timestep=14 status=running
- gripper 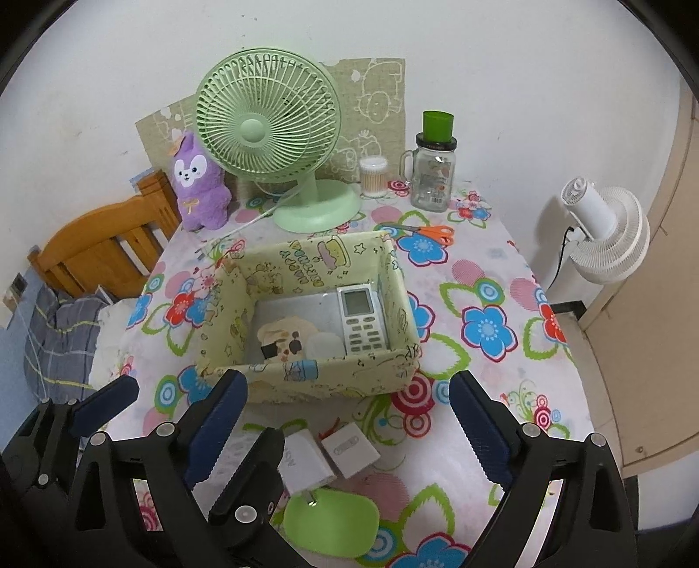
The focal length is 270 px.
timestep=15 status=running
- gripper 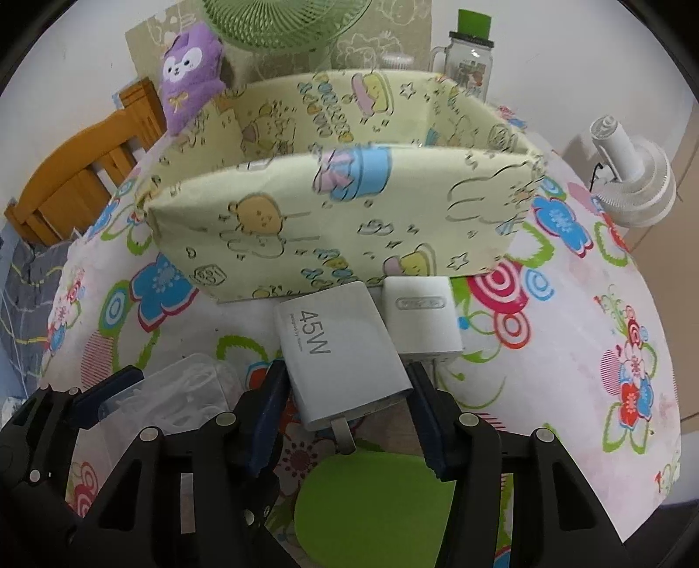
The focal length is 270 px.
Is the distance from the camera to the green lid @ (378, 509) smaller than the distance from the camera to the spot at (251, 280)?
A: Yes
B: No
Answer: A
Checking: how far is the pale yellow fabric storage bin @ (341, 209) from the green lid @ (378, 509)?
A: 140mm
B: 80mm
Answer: A
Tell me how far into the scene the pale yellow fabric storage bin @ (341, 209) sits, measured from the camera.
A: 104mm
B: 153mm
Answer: A
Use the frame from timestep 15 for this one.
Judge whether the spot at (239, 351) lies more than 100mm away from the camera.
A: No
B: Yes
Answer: B
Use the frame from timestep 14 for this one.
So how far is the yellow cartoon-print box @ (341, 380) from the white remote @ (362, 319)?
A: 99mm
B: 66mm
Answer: A
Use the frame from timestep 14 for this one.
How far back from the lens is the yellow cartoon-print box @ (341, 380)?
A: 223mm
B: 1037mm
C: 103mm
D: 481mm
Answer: A
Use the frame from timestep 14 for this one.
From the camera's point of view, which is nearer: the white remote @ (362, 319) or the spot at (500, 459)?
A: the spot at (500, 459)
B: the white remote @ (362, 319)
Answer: A
